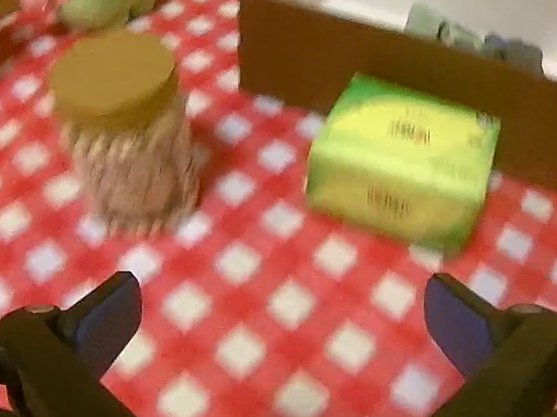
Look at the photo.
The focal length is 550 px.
Operator: is the green-yellow tissue pack thinner than 10 inches across
(yes/no)
Robot: yes
Operator: Tell me the distance from the viewpoint to the green-yellow tissue pack.
Robot: around 15.0 inches
